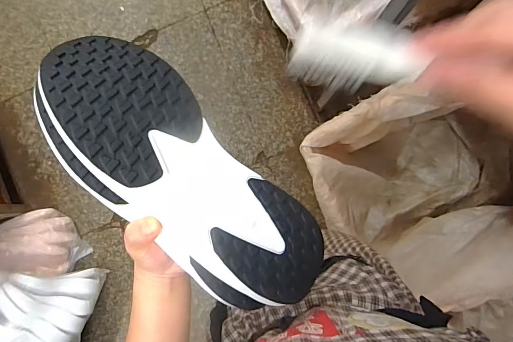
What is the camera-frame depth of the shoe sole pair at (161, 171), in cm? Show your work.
Edges: (50, 51), (301, 301)
True size across the view: about 29.5 cm
Apparent size = sqrt((301 - 50)^2 + (301 - 51)^2) = 354 px
Focal length: about 360 px
Distance from the camera = focal length * true size / apparent size = 360 * 29.5 / 354 = 30.0 cm
